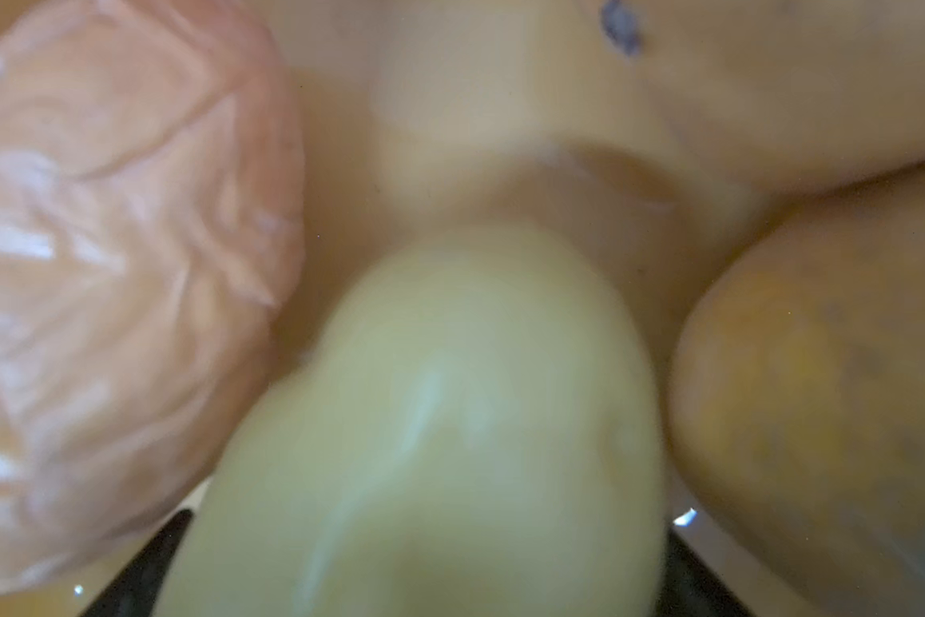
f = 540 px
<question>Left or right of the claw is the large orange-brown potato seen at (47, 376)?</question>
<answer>Left.</answer>
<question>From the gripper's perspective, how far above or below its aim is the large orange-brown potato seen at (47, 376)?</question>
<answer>Up by 4.5 cm.</answer>
